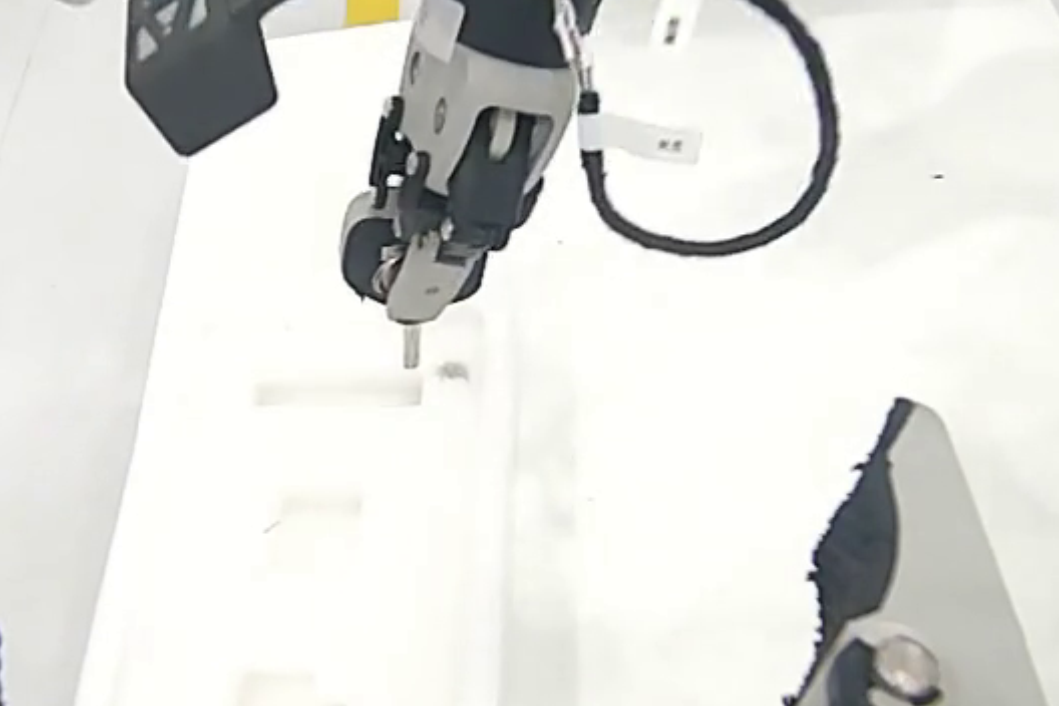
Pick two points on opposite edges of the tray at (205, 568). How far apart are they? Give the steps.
Physical span ≈ 20.1 cm
Edges: (126, 479), (507, 520)
Apparent span = √((507 - 126)² + (520 - 479)²) = 383 px
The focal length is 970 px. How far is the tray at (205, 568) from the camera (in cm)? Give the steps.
Depth = focal length · physical span / apparent span = 970 · 20.1 / 383 = 50.9 cm
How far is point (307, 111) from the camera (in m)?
0.69
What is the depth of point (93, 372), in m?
1.38
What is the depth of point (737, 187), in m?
0.59
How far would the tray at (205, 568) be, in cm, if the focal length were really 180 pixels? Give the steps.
Depth = focal length · physical span / apparent span = 180 · 20.1 / 383 = 9.4 cm
